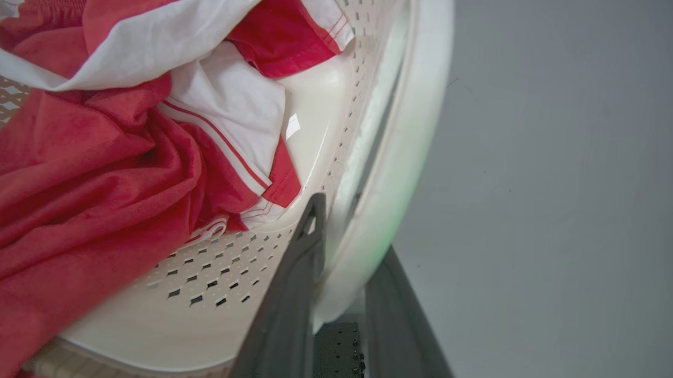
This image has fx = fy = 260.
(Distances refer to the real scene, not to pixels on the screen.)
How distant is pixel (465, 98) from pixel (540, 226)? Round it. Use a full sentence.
Measured point to point, pixel (540, 226) and pixel (465, 98) are 21 centimeters apart.

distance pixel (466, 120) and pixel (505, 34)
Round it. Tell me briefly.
The estimated distance from pixel (505, 34) to pixel (466, 120) is 15 centimeters.

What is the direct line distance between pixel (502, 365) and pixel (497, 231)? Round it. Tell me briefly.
distance from pixel (502, 365) to pixel (497, 231) is roughly 19 centimeters

